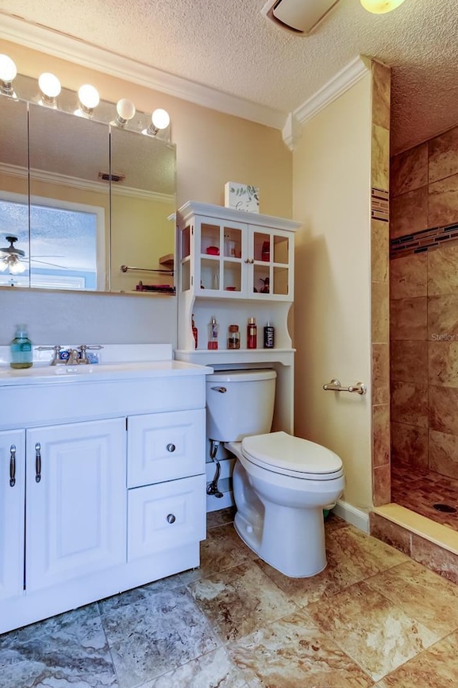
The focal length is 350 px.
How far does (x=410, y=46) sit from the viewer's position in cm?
156

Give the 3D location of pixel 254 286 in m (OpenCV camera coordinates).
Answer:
(0.14, -0.31, 1.89)

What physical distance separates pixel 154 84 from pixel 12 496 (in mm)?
1928

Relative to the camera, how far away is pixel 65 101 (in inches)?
60.7

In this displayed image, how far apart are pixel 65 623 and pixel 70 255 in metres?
1.38

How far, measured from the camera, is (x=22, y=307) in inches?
58.0

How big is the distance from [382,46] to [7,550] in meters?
2.45

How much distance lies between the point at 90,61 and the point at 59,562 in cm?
207

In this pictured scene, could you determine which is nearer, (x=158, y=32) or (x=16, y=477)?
(x=16, y=477)

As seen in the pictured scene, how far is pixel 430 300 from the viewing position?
235 cm

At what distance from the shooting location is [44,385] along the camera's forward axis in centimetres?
109

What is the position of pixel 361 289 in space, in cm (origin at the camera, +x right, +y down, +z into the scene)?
(65, -27, 172)

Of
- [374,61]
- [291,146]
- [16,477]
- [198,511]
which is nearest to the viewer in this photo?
[16,477]

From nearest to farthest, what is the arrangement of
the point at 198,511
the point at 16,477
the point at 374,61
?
the point at 16,477 < the point at 198,511 < the point at 374,61

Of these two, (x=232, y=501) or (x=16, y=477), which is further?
(x=232, y=501)

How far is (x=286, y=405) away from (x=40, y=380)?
1.27 meters

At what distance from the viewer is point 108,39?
1502mm

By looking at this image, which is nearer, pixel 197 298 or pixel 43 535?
pixel 43 535

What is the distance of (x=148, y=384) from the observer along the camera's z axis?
4.14 feet

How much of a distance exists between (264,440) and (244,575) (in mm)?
530

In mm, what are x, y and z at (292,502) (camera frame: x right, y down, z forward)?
(241, 605, 1356)

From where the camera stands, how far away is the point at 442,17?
55.3 inches

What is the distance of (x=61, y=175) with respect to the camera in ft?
5.02
